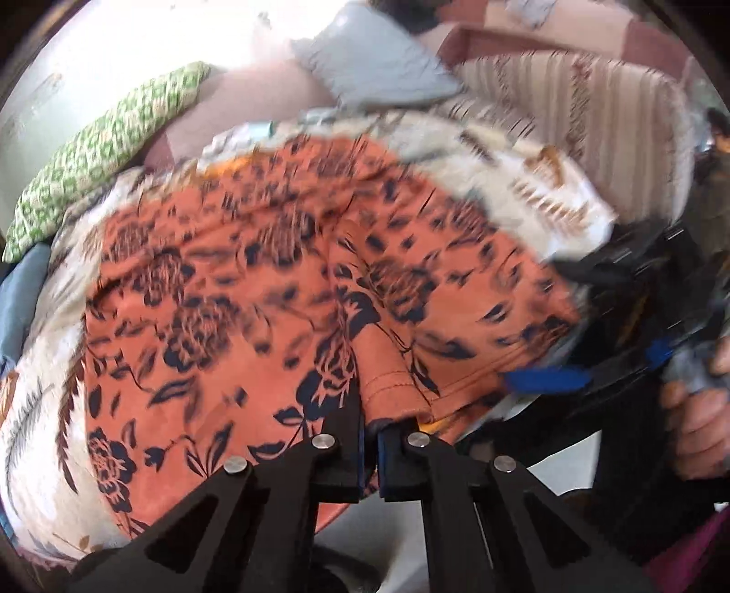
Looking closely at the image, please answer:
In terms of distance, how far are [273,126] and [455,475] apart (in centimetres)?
75.0

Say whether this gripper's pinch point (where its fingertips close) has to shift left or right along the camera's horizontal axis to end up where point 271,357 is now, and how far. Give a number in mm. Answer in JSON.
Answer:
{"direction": "left", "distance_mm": 64}

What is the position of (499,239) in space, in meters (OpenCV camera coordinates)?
(0.140, -0.077, 0.261)

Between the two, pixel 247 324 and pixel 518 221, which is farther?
pixel 518 221

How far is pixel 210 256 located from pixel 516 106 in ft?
2.576

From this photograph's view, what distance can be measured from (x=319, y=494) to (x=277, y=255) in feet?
0.699

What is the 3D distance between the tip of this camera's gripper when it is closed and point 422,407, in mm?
39

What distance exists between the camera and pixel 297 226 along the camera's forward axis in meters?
0.268

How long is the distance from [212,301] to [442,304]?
0.188 m

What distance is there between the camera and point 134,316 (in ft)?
0.662

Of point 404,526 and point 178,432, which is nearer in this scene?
point 178,432

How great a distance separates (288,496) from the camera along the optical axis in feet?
0.186

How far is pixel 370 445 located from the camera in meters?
0.093

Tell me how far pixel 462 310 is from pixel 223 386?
7.27 inches

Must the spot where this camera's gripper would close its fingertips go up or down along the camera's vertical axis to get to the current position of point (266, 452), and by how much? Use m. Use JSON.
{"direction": "down", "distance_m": 0.050}

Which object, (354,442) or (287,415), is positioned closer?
(354,442)

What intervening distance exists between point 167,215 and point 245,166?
0.514ft

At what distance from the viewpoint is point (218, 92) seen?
18.27 inches

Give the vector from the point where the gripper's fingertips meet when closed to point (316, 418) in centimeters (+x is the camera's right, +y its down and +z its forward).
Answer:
(-2.9, 3.0, 3.1)

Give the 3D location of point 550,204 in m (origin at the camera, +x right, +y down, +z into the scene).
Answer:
(0.271, -0.159, 0.320)

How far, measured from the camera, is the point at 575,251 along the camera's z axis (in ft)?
0.817

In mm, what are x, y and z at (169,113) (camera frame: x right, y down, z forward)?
(-457, -465, 404)

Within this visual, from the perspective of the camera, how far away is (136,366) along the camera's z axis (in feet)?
0.562

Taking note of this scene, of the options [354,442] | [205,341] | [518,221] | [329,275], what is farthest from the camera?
[518,221]

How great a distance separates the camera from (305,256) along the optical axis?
0.793ft

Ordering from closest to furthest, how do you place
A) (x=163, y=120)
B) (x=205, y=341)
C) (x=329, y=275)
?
(x=205, y=341) < (x=329, y=275) < (x=163, y=120)

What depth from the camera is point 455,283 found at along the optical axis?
227mm
